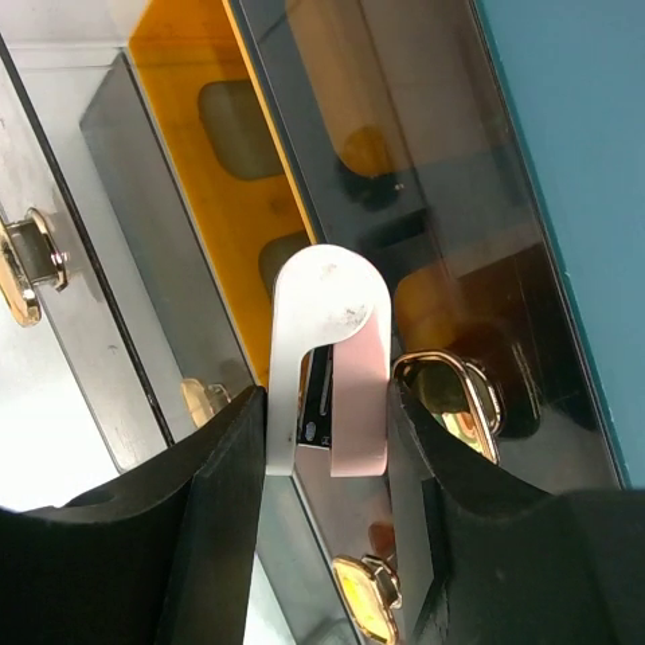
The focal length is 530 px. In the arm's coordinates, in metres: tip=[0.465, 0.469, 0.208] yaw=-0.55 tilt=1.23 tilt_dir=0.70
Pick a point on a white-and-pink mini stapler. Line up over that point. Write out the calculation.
White-and-pink mini stapler: at (324, 309)
Going straight down, the gripper lands at: (328, 394)
Offset right in the image ≈ -0.012 m
Offset up in the image ≈ 0.020 m
Image right, in the arm's axes = (cos(yaw), sin(yaw)) = (cos(-0.55), sin(-0.55)) = (0.853, -0.523)
Image up, in the arm's axes = (-sin(yaw), cos(yaw)) = (0.523, 0.853)
Move = offset right × image right + offset up × image up = -0.012 × (0.853, -0.523) + 0.020 × (0.523, 0.853) = (0.000, 0.023) m
Target = tip + move = (0.465, 0.469) + (0.000, 0.023) = (0.465, 0.492) m
Length of the move = √(0.000² + 0.023²) = 0.023 m
Already lined up (within 0.02 m)? 0.023 ≥ 0.02, so no
